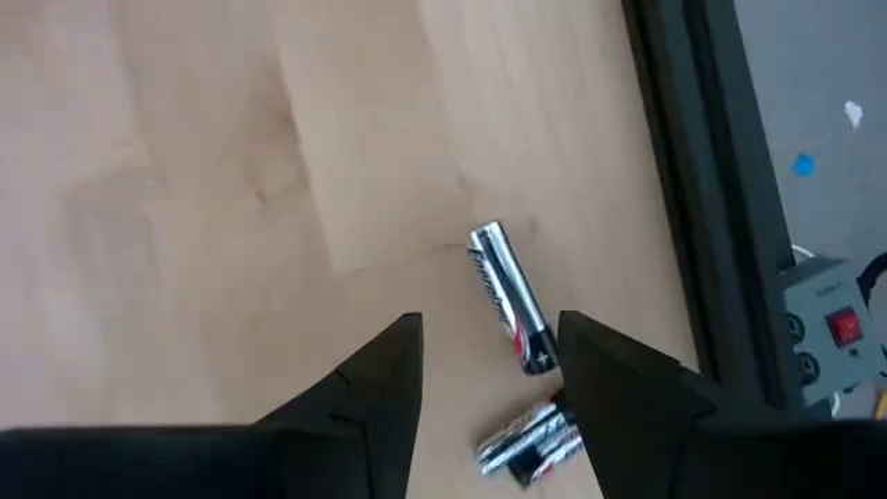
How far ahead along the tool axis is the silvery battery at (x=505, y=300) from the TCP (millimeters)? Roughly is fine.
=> 26 mm.
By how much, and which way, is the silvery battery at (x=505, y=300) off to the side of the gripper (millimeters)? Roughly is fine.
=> Right 7 mm.
